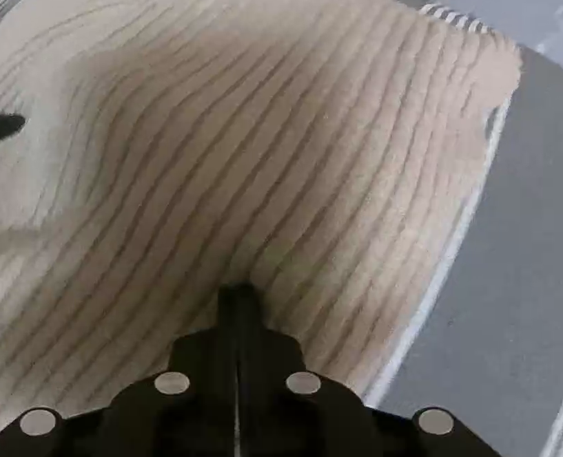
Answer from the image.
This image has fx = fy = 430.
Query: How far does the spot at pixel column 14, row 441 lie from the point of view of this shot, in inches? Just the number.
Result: 2.2
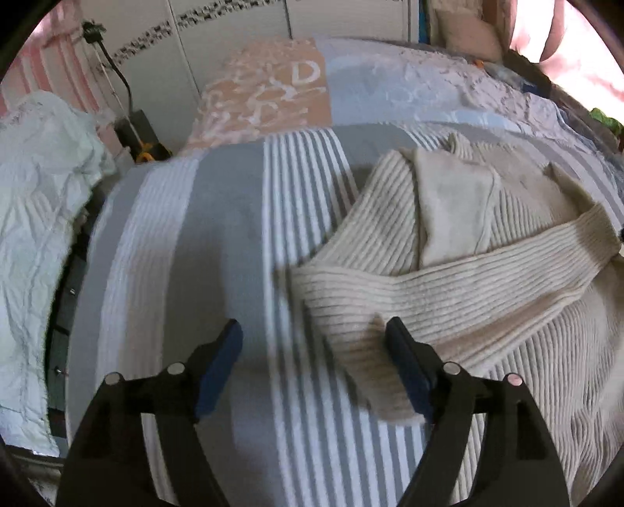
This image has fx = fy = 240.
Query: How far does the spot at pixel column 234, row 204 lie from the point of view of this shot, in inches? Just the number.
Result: 8.6
